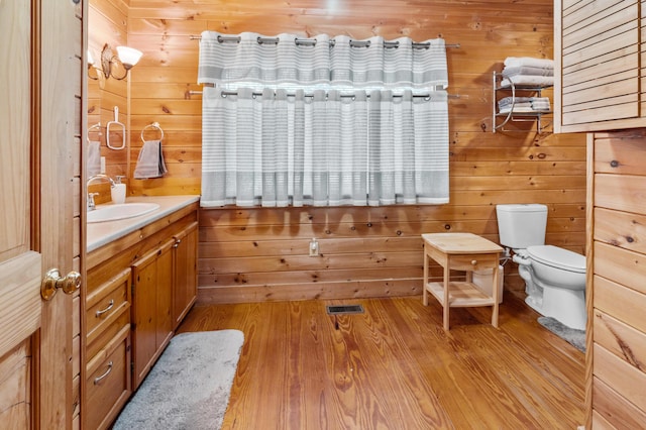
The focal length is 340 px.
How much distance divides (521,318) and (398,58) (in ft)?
7.33

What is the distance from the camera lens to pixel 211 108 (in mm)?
2578

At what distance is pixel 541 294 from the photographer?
2.69 meters

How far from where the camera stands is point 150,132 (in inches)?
106

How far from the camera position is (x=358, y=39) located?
279 cm

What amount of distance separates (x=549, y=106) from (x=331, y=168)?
1864mm

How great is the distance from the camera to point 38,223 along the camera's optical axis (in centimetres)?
65

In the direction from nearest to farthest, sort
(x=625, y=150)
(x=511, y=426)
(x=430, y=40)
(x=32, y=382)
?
(x=32, y=382) → (x=625, y=150) → (x=511, y=426) → (x=430, y=40)

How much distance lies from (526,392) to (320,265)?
165cm

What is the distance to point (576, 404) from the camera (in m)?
1.61

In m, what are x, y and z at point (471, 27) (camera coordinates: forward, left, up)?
(2.89, -1.28, 1.60)

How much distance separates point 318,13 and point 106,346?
8.90 ft

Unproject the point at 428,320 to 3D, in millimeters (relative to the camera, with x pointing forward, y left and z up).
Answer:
(2516, -786, -786)

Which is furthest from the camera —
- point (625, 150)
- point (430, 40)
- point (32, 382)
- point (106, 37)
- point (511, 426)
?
point (430, 40)

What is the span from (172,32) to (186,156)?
3.21ft

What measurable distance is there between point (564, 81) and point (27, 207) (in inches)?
61.7

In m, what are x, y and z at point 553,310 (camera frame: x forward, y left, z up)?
(2.52, -1.72, -0.71)

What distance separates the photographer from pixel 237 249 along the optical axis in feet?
9.26

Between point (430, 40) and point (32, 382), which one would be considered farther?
point (430, 40)

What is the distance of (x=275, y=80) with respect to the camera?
2645 mm

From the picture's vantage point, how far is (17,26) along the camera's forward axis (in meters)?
0.59

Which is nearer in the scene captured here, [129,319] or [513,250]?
[129,319]
